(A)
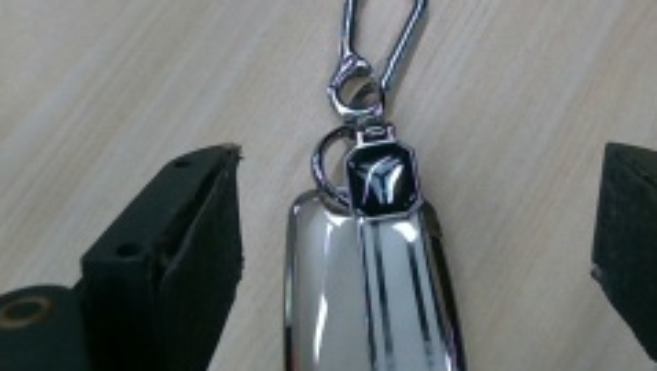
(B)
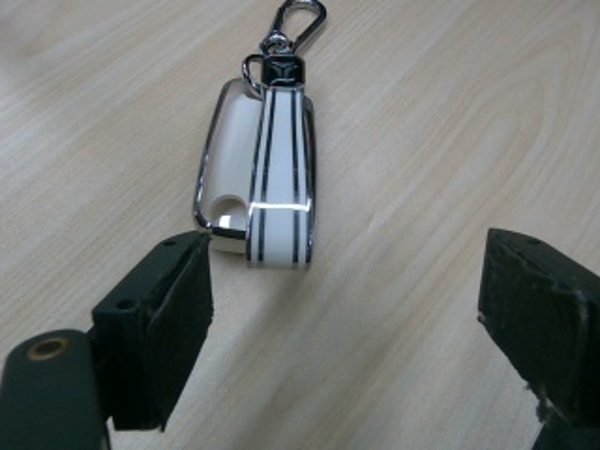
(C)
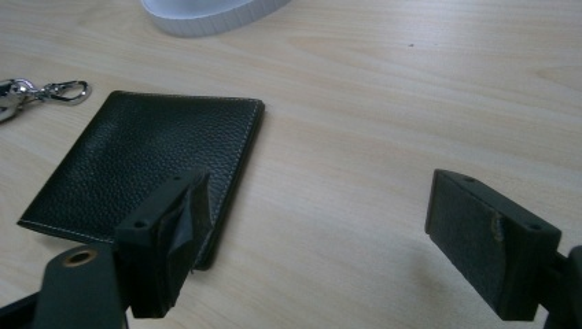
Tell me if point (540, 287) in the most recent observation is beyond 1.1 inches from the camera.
Yep
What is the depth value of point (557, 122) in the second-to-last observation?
6.6 inches
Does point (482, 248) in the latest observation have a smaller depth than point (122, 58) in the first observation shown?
Yep
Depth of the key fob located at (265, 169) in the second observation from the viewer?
4.8 inches
